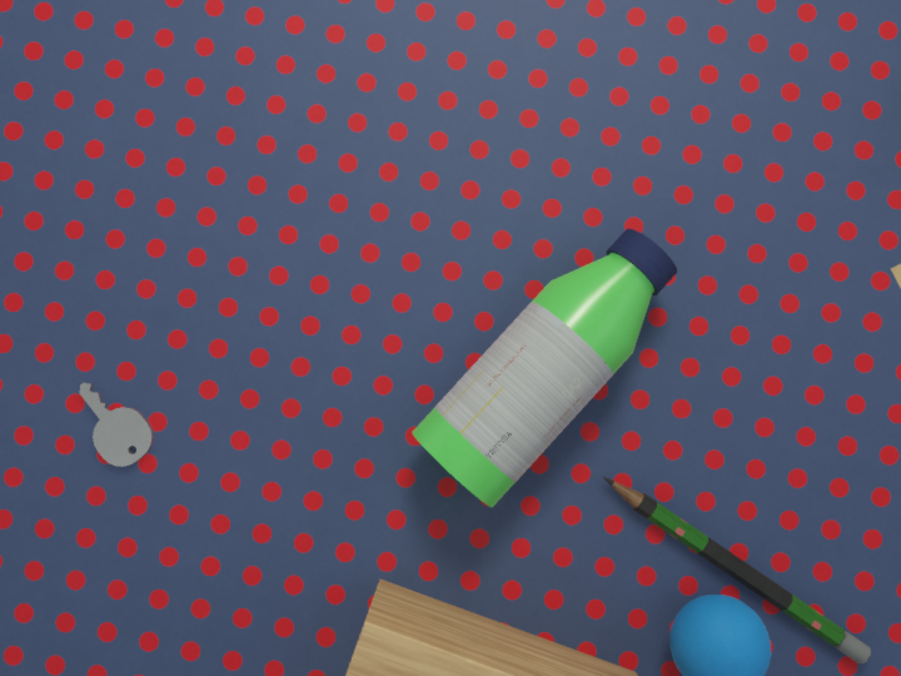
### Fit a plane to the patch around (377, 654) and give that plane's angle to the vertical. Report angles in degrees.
90

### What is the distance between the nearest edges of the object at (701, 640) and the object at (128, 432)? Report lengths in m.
0.25

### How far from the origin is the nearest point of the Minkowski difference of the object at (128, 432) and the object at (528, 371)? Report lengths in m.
0.13

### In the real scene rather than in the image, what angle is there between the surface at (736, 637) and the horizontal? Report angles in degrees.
25

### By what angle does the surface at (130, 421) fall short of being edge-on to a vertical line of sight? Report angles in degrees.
90

